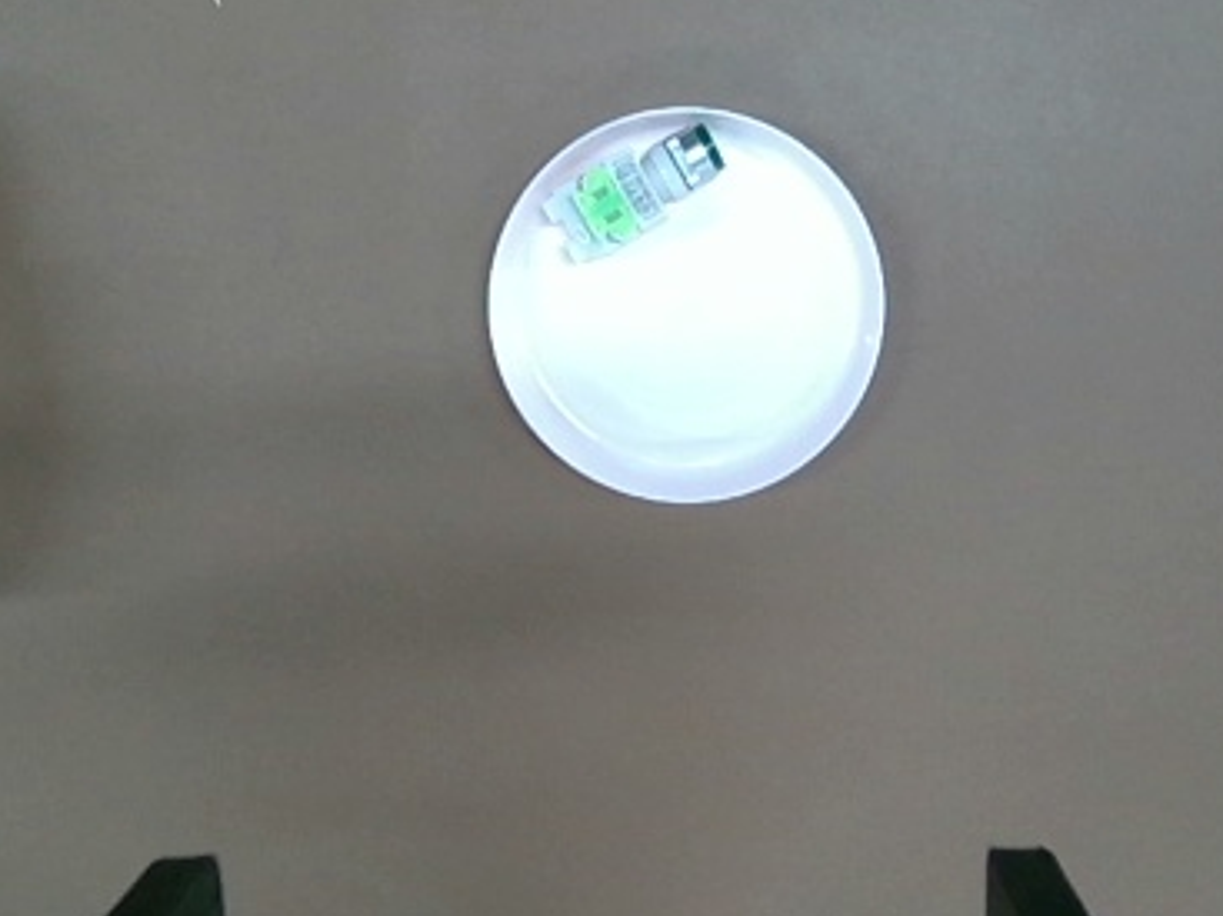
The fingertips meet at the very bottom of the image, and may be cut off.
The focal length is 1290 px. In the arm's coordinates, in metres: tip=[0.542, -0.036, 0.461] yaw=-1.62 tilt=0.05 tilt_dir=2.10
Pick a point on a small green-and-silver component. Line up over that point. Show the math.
Small green-and-silver component: pixel (621, 194)
Where the gripper would land: (696, 396)
Offset right in the image ≈ -0.032 m
Offset up in the image ≈ 0.096 m
Image right, in the arm's axes = (cos(yaw), sin(yaw)) = (cos(-1.62), sin(-1.62)) = (-0.049, -0.999)
Image up, in the arm's axes = (-sin(yaw), cos(yaw)) = (0.999, -0.049)
Move = offset right × image right + offset up × image up = -0.032 × (-0.049, -0.999) + 0.096 × (0.999, -0.049) = (0.097, 0.027) m
Goal = tip + move = (0.542, -0.036) + (0.097, 0.027) = (0.639, -0.009) m
Length of the move = √(0.097² + 0.027²) = 0.101 m
Lined up already (within 0.02 m)? 0.101 ≥ 0.02, so no
